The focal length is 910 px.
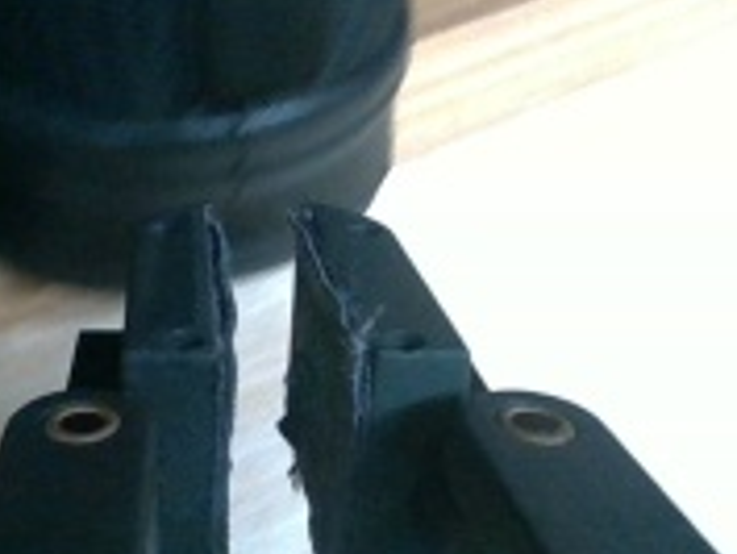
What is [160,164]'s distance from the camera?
0.12 meters

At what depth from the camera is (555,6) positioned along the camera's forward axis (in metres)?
0.21

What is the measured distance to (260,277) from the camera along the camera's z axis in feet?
0.55

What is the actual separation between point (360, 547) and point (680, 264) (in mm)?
133

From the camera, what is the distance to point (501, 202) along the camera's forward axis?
0.19 meters

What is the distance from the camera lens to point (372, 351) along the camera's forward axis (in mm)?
79

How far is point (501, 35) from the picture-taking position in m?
0.20

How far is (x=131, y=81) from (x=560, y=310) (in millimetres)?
104

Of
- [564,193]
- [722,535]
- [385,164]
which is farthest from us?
[564,193]

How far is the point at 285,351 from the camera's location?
0.538 ft

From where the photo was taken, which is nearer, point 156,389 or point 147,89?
point 156,389

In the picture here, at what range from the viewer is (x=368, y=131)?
5.42 inches

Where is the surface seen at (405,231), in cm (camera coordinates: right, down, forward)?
(0.6, -0.9, 18.2)

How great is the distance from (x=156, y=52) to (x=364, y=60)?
0.107ft

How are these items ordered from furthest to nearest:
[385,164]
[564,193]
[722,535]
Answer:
[564,193] > [722,535] > [385,164]

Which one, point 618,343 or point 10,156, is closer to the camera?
point 10,156

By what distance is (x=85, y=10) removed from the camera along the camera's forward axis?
0.341 feet

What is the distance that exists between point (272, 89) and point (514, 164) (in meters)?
0.09

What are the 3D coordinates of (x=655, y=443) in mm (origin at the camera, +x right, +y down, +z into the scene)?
(51, 30, 180)

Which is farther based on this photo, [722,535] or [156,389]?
[722,535]

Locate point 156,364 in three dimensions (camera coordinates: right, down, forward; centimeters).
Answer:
(-1.9, 0.8, 7.7)

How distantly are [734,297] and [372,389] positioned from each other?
0.456 ft

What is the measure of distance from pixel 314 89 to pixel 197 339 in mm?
54
